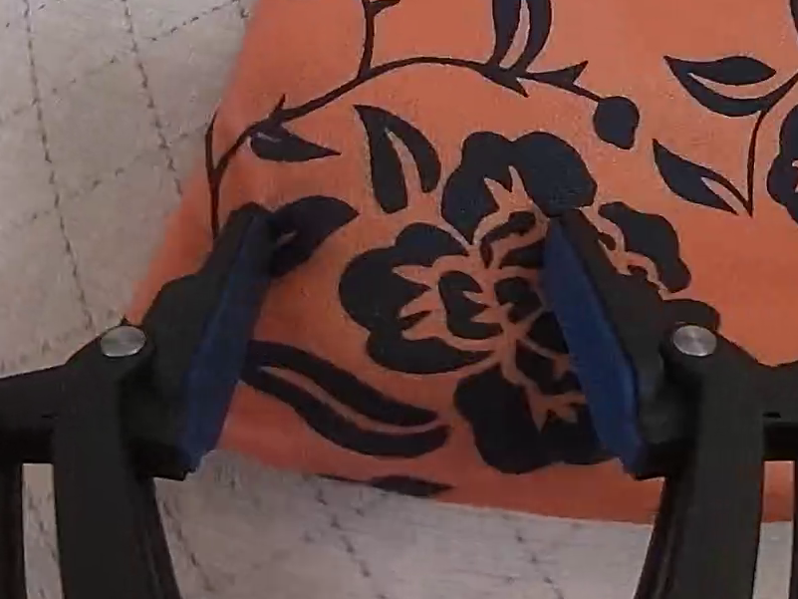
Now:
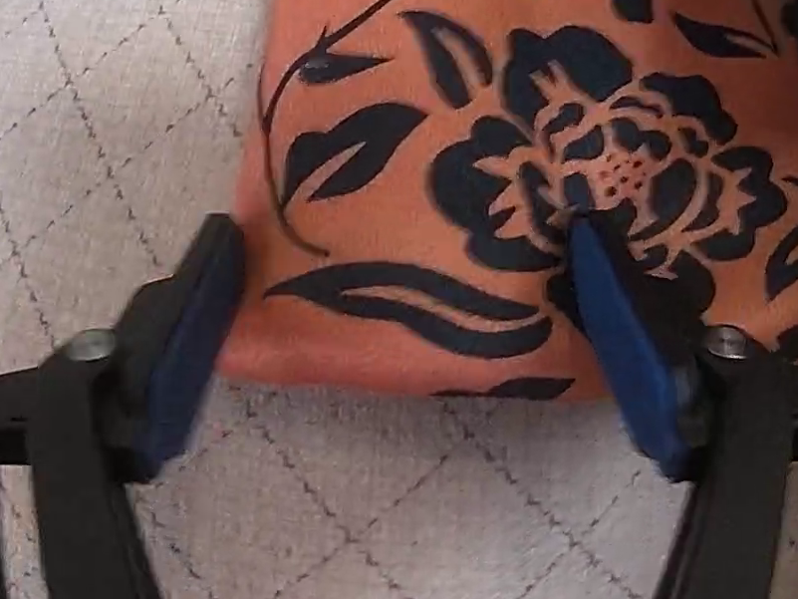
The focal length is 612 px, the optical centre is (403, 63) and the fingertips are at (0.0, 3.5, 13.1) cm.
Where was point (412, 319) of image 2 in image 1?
[304, 406]
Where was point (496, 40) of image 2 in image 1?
[448, 145]
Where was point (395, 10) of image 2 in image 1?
[352, 102]
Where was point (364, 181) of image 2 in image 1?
[289, 267]
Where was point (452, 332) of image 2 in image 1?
[336, 425]
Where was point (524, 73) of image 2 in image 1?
[477, 177]
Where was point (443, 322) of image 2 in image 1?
[331, 414]
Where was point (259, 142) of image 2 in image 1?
[204, 200]
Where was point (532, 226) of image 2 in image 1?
[447, 329]
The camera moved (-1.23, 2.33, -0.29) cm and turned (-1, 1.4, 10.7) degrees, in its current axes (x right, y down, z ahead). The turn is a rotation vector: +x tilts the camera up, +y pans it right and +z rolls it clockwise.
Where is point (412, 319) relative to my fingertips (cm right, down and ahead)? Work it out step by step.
Same point in image 1: (304, 406)
Lens distortion: too large to triangulate
Depth by eye: about 11.3 cm
Right of the camera: about 0.2 cm
Down from the camera: about 5.0 cm
From the fingertips = (right, down, depth) - fingertips = (0.2, 5.0, 11.3) - (0.0, 3.5, 13.1) = (0.2, 1.5, -1.8) cm
Between the fingers? maybe
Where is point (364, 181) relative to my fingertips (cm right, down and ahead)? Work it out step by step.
Same point in image 1: (289, 267)
Lens distortion: too large to triangulate
Depth by eye: about 12.7 cm
Right of the camera = (x - centre x) * depth / focal length = (364 - 403) * 12.7 / 612 = -0.8 cm
Down from the camera = (y - centre y) * depth / focal length = (181 - 63) * 12.7 / 612 = 2.4 cm
From the fingertips = (right, down, depth) - fingertips = (-0.8, 2.4, 12.7) - (0.0, 3.5, 13.1) = (-0.8, -1.1, -0.4) cm
Between the fingers? maybe
